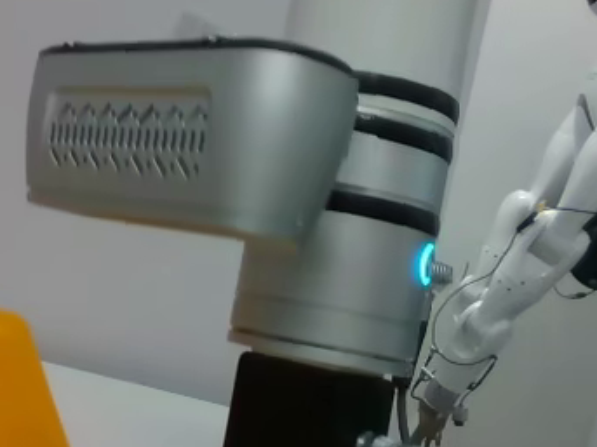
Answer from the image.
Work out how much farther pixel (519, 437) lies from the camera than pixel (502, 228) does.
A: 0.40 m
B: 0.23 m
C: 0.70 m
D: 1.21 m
A

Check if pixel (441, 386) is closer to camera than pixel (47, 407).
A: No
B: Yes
A

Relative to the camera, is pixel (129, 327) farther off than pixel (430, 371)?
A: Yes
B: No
B

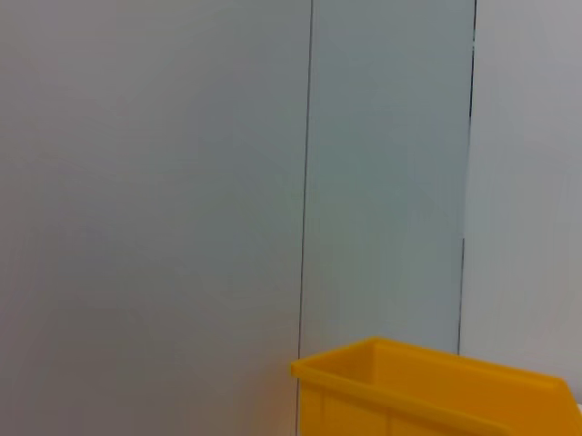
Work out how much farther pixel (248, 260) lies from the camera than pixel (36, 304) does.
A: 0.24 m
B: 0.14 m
B

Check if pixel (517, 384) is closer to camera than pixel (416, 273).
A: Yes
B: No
A

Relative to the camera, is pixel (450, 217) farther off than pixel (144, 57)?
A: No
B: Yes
B

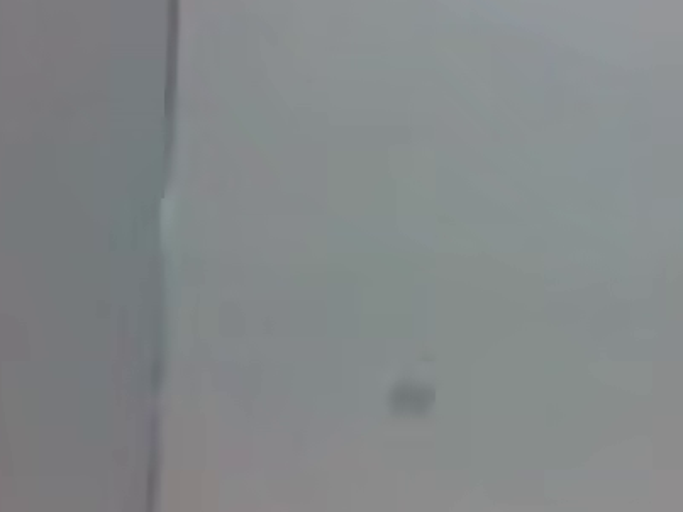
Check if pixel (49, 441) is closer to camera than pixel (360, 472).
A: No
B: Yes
B

